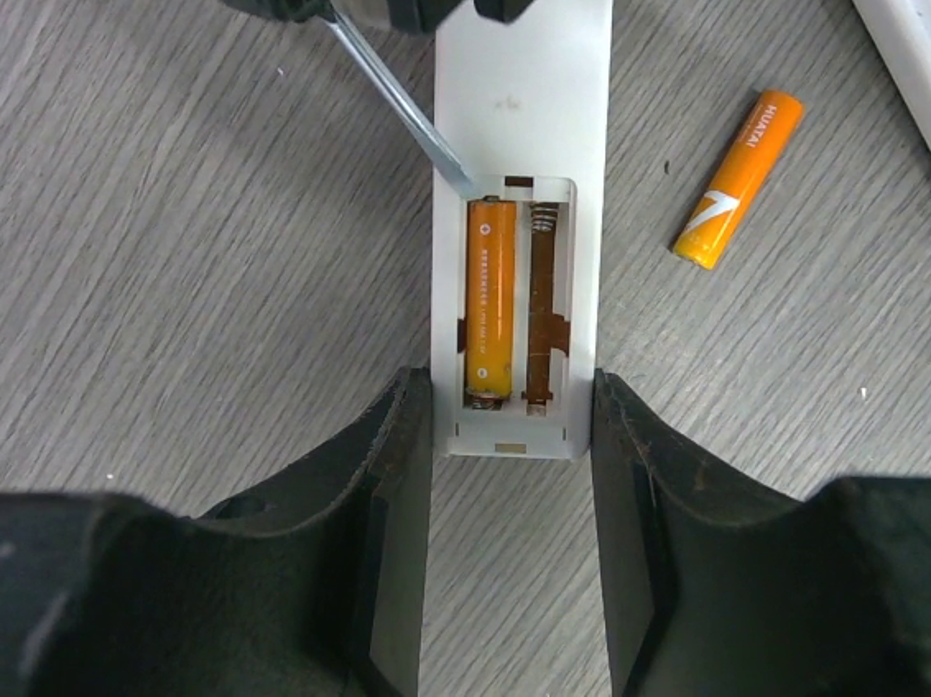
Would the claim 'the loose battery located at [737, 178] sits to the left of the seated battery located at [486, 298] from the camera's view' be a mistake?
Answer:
yes
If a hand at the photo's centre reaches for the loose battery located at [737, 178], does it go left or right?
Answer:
right
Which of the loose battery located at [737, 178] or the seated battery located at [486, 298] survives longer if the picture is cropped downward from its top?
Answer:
the seated battery
